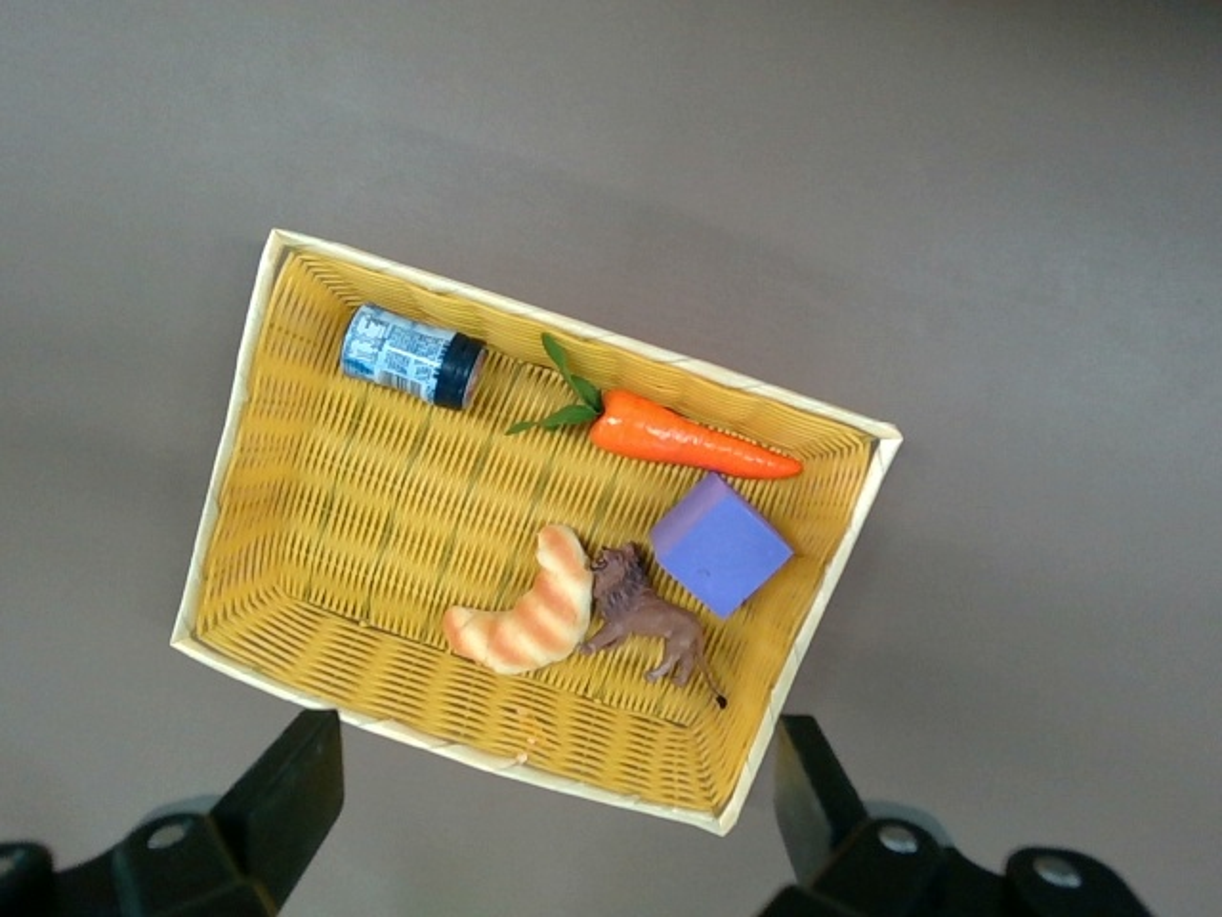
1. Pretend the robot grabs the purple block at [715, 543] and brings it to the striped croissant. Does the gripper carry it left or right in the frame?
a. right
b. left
b
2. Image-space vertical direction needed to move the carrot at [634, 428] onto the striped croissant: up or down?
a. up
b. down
b
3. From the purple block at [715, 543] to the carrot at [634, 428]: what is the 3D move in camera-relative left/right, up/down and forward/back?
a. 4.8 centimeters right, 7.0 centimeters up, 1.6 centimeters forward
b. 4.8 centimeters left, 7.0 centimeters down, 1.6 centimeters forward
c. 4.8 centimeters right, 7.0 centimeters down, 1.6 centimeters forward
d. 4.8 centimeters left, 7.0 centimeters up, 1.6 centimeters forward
d
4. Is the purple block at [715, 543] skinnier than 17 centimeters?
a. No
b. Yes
b
